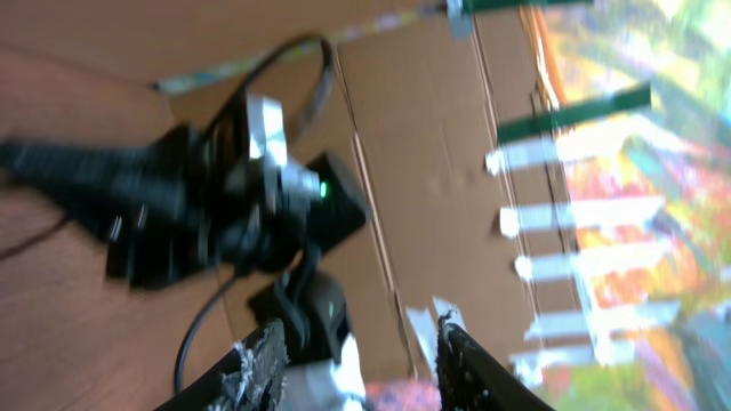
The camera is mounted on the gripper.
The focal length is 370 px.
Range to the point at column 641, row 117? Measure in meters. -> 0.771 m
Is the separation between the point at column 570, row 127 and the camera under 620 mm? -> no
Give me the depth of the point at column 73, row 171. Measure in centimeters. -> 17.7 cm
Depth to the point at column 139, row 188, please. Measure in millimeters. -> 197 mm
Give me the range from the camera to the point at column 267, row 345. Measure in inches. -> 3.1 in
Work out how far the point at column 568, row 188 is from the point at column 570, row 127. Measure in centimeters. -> 13.3 cm
